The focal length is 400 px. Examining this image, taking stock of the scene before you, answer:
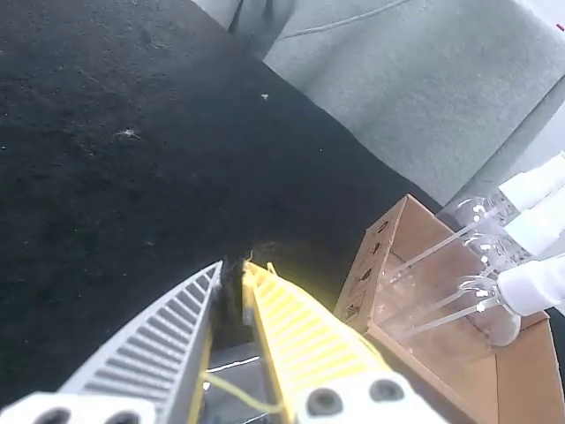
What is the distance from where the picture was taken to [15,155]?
221 mm

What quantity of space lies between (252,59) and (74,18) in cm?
17.3

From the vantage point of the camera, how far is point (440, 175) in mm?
540

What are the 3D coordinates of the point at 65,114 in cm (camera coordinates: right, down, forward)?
(-13.0, -5.9, 25.4)

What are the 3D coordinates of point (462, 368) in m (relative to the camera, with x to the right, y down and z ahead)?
(0.147, 0.124, 0.311)

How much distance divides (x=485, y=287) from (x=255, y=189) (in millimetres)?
166

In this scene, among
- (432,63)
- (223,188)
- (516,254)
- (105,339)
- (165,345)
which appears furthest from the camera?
(432,63)

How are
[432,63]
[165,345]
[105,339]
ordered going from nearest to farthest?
[165,345]
[105,339]
[432,63]

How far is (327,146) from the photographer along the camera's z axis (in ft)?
1.323

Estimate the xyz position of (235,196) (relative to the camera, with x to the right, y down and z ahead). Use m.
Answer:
(-0.026, -0.008, 0.291)

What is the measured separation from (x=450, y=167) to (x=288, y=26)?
28.3cm

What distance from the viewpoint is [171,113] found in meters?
0.308

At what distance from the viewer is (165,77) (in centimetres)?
33.0

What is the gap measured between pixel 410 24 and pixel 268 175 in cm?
30.6

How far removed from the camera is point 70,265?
20.1 cm

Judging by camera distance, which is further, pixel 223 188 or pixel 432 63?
pixel 432 63

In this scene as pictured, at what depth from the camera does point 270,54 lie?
1.792 ft

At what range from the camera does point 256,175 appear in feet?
1.042

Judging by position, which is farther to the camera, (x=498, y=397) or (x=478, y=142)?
(x=478, y=142)

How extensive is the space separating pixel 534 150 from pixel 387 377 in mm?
542

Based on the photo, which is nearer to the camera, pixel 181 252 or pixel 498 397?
pixel 181 252

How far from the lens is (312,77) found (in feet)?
1.751

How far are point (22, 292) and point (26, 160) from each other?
0.258 feet
